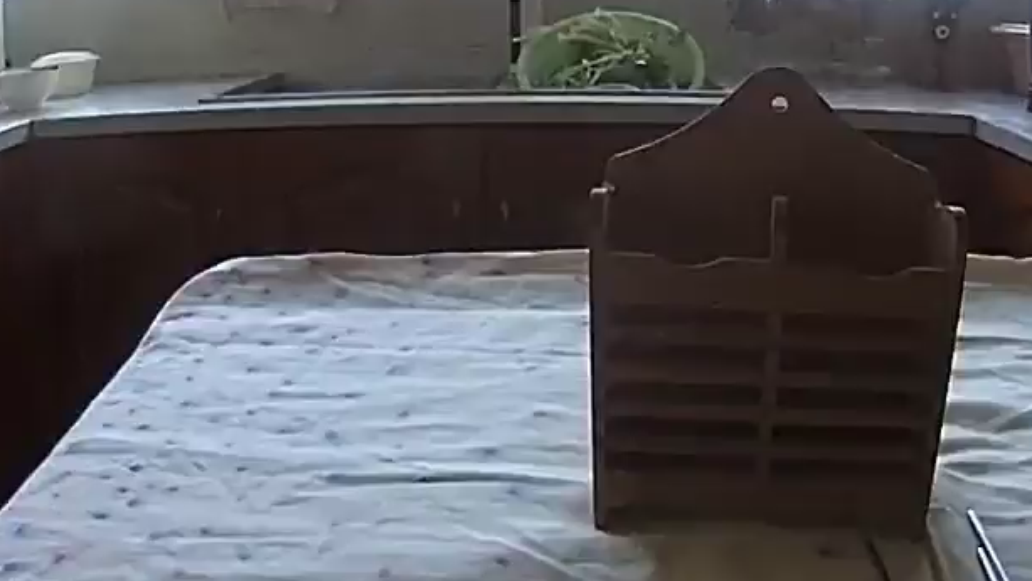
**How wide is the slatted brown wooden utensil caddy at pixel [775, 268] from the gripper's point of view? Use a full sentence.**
The physical width of the slatted brown wooden utensil caddy at pixel [775, 268] comes out to 14.3 centimetres.

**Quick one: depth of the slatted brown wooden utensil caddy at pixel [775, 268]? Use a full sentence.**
The slatted brown wooden utensil caddy at pixel [775, 268] lies at roughly 38.8 centimetres from the camera.

